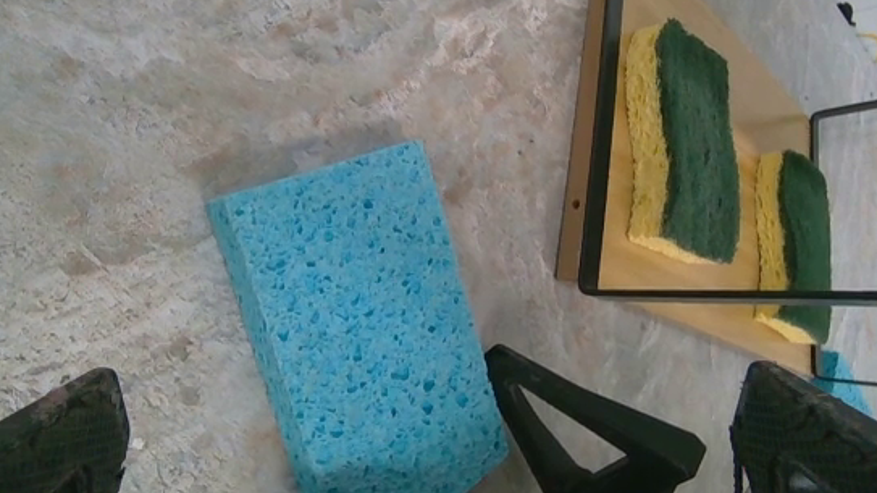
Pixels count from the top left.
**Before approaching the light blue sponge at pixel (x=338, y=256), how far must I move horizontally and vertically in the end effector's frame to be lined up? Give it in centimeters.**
Left 2.7 cm, then down 3.5 cm.

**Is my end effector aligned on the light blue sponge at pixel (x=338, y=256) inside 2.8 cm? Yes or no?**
No.

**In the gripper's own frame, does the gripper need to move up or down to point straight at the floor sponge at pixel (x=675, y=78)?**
Down.

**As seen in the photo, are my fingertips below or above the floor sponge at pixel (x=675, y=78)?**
Below.

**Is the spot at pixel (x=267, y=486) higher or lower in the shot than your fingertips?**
Lower.

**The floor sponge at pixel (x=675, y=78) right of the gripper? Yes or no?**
Yes.

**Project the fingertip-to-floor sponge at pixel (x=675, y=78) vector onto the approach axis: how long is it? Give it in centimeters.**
22.2 cm.

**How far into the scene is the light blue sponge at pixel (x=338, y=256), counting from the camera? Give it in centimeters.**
19.1 cm.

